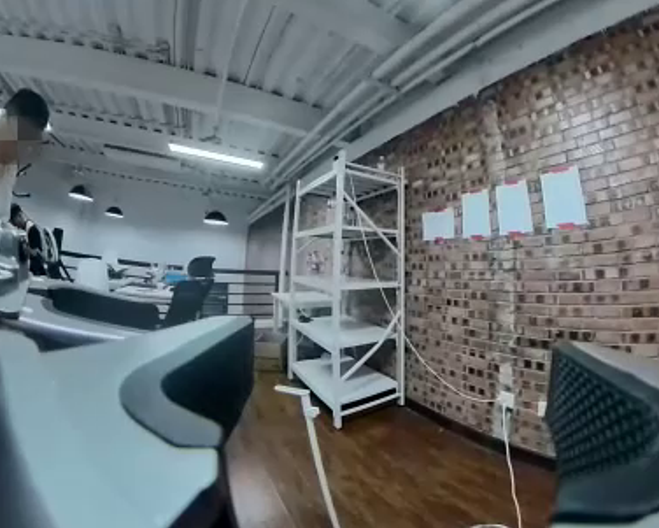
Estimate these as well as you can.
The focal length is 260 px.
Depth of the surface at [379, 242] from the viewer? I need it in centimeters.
244.0 centimeters

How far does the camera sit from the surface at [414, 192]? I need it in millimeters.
1998 millimeters

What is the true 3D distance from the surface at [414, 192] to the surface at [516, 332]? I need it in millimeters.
1281 millimeters

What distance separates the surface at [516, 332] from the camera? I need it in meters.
1.258 meters

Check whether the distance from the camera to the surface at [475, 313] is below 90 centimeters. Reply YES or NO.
NO

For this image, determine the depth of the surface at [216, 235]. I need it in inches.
227.8 inches

